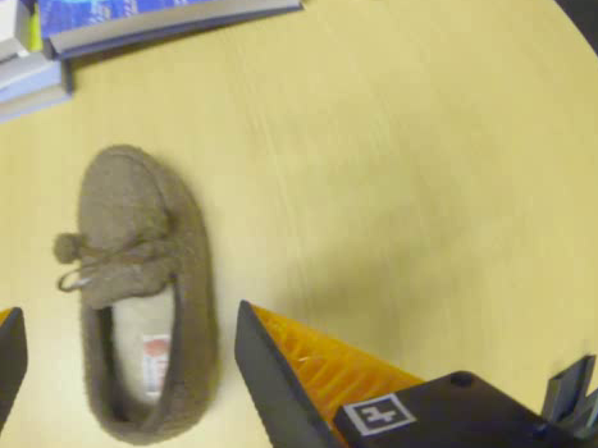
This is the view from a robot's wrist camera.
Is it the point at (159, 234) or the point at (73, 63) that's closer to the camera?
Answer: The point at (159, 234).
From where this photo was taken, how far away is the point at (135, 264)?
Answer: Roughly 9.4 in.
please estimate depth for the point at (382, 240)
Answer: Roughly 12.9 in.
Estimate depth: the point at (10, 4).
Answer: Roughly 10.6 in.
The point at (217, 41) is further than the point at (357, 277) by how much?
Answer: Roughly 2.0 in.
Please compute the straight-line distance between the point at (217, 41) and the point at (73, 63).
Answer: Roughly 6.1 in.
Measure how far the point at (10, 4) and the point at (135, 264) are from each other.
Answer: Roughly 12.1 in.
